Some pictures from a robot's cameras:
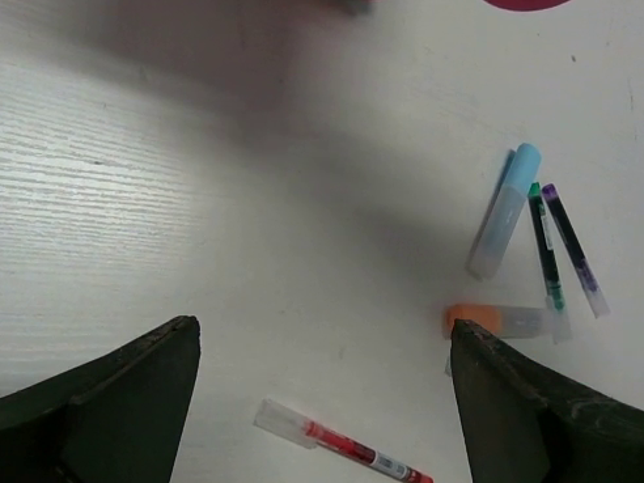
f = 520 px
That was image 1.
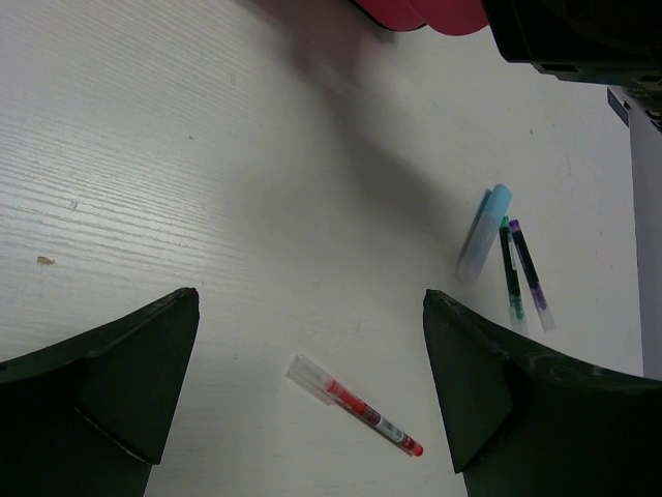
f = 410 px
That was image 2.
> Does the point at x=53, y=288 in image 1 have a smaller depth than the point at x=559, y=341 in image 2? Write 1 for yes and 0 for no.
1
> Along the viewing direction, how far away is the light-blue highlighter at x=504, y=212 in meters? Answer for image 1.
0.394 m
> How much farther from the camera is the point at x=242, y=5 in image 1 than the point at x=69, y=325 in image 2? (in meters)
0.112 m
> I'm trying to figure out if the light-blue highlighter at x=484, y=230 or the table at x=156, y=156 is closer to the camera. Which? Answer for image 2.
The table
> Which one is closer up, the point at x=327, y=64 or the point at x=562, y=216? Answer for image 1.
The point at x=327, y=64
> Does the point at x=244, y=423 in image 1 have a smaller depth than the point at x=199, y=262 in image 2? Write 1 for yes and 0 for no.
0
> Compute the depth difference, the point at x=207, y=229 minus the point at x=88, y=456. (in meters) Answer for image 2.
0.157 m
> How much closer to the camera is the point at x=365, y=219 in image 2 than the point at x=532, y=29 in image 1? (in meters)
0.139 m
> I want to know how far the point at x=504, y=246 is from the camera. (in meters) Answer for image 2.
0.437 m
